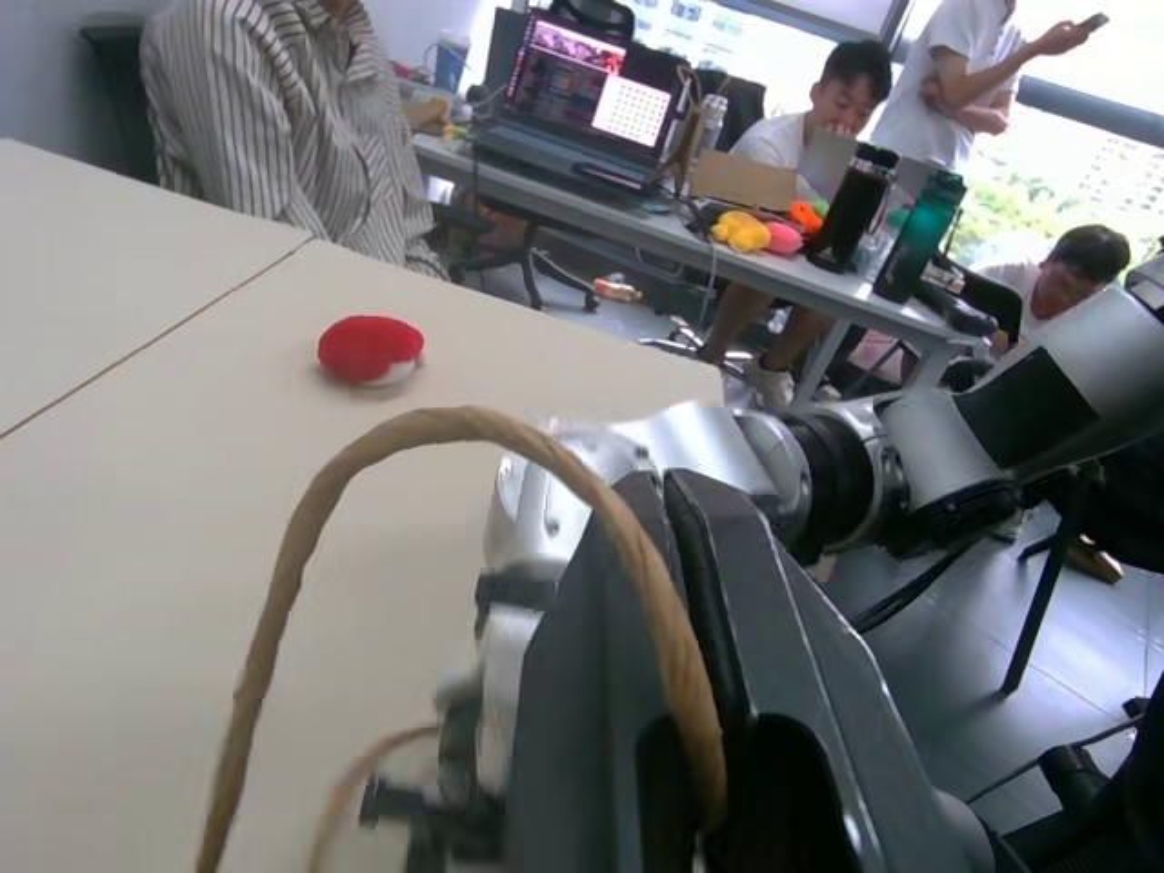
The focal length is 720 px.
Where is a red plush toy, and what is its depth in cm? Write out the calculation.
Location: (366, 350)
Edges: (319, 351), (421, 351)
Size in pixels = 421 − 319 = 102 px
Physical size ≈ 6.7 cm
Distance from the camera = focal length × physical size ÷ size in pixels = 720 × 6.7 ÷ 102 = 47.3 cm
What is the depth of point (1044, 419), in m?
0.310
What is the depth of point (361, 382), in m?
0.481
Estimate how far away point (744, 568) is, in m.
0.069
